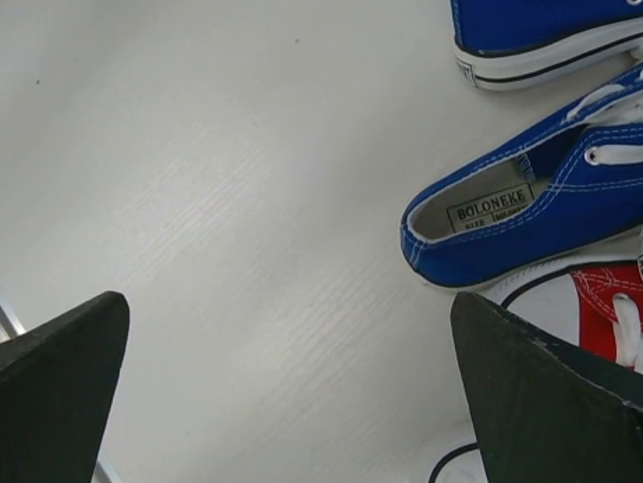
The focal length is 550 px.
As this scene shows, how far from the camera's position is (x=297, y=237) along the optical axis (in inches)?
14.50

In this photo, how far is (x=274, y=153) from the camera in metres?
0.382

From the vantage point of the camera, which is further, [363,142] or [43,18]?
[43,18]

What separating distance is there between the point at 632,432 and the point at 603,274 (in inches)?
9.50

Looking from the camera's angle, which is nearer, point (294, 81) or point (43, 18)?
point (294, 81)

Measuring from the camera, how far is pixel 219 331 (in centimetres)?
37.0

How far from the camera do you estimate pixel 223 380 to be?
0.364m

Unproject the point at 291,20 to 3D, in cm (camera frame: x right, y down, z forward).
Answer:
(-2.2, -16.3, 39.7)

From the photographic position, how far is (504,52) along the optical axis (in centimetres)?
30.4

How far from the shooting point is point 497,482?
121 mm

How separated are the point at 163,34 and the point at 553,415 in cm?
41.4

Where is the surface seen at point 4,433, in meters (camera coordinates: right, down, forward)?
(-0.051, 0.031, 0.085)

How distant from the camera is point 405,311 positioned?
13.54 inches

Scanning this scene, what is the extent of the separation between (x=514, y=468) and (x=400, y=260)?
24.1cm

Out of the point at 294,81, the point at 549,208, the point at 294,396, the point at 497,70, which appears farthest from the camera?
the point at 294,81

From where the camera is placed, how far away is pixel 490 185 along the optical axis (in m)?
0.324

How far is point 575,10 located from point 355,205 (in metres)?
0.166

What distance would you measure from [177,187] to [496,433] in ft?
1.054

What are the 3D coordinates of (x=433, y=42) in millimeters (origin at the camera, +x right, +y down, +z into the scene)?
(76, -135, 369)

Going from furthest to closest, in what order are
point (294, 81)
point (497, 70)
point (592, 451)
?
1. point (294, 81)
2. point (497, 70)
3. point (592, 451)

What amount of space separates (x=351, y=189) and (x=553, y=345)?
0.872ft

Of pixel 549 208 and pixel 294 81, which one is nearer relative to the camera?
pixel 549 208

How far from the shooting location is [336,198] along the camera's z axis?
1.203 ft
